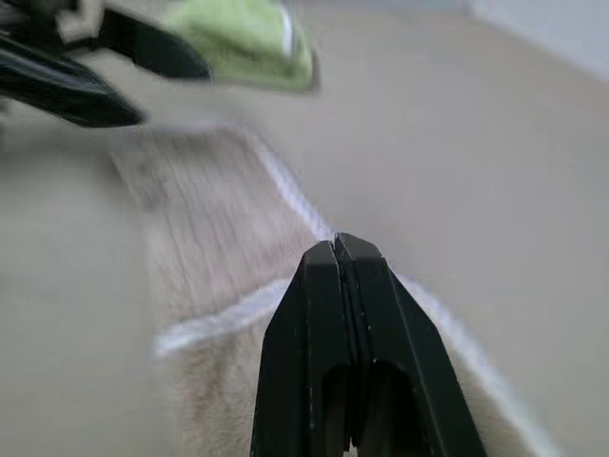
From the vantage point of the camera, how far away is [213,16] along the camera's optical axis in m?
0.37

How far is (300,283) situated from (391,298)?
0.060 ft

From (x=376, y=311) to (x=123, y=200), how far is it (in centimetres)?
20.0

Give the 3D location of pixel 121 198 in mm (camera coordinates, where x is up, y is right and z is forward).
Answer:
(17, -107, 224)

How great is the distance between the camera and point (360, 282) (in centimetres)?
7.1

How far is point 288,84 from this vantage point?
395 millimetres

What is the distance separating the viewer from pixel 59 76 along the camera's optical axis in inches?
5.99

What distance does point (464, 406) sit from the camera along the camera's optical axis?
0.184ft

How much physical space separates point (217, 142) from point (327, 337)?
9.68 inches

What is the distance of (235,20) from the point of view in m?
0.38

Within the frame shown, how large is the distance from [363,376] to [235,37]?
0.39 meters

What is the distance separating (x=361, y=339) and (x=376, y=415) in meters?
0.01

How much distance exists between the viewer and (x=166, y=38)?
21.9cm

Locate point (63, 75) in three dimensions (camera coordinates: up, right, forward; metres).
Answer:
(0.062, -0.098, 0.153)

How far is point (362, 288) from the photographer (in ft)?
0.23

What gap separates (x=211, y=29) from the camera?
1.200 feet

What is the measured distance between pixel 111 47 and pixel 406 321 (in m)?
0.24

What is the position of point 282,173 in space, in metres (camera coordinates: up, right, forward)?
(0.038, -0.013, 0.269)
